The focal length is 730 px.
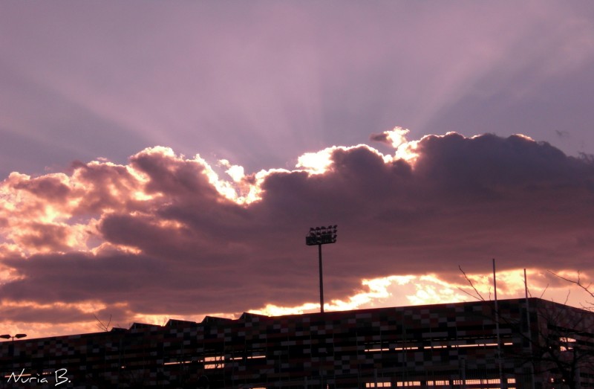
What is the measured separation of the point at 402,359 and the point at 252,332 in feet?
53.8

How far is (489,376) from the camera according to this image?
49.3 meters

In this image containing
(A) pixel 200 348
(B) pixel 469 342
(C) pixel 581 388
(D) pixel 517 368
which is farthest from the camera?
(A) pixel 200 348

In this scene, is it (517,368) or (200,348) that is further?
(200,348)

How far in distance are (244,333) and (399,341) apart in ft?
54.6

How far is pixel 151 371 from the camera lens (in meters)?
77.2

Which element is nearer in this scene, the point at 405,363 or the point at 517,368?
the point at 517,368

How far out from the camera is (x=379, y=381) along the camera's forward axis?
1918 inches

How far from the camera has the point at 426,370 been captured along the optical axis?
1229 inches

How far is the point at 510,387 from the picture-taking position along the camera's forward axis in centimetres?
3869

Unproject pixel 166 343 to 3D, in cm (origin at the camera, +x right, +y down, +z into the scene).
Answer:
(-1396, 1591, 7850)

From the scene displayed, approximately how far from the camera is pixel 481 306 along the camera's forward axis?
62.7 m

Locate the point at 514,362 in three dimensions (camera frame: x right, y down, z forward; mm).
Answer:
(8078, 6241, 27250)

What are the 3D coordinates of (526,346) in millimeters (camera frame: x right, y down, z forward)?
(18085, 12017, 57844)

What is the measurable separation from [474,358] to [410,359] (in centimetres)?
581

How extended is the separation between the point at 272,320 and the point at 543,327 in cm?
2635

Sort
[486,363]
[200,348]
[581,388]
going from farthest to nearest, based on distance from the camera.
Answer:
[200,348] → [581,388] → [486,363]

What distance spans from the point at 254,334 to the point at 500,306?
25.3 metres

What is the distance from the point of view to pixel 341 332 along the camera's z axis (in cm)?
6906

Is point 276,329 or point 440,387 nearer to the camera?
point 440,387

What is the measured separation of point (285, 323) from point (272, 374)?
502 cm

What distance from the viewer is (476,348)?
205ft

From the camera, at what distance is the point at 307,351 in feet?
231
